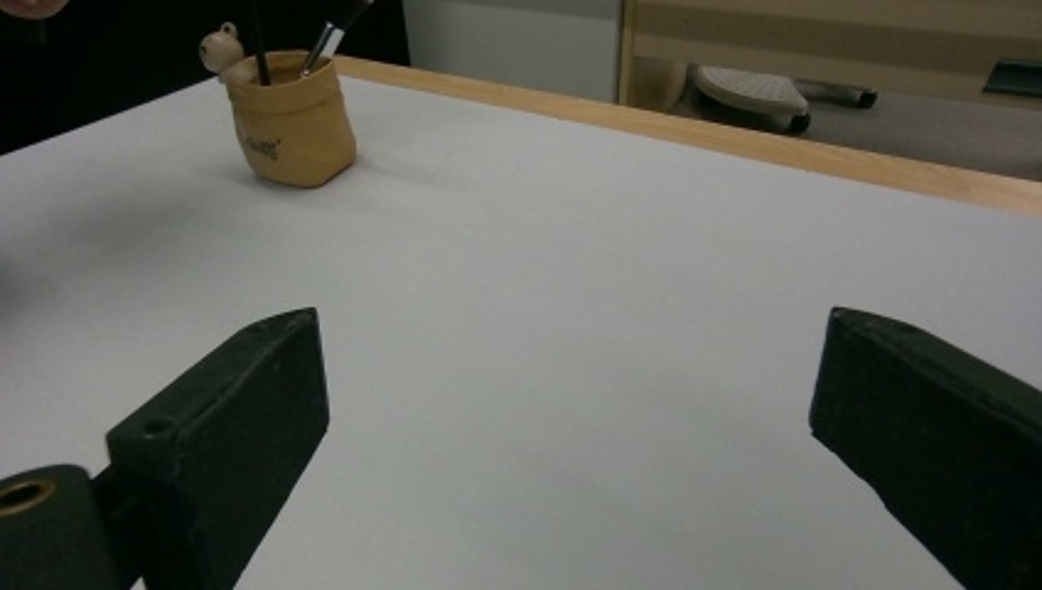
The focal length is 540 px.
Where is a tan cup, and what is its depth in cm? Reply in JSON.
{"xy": [293, 133], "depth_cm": 36.6}
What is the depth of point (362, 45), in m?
1.478
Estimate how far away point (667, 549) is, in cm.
18.8
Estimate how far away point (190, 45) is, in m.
1.107
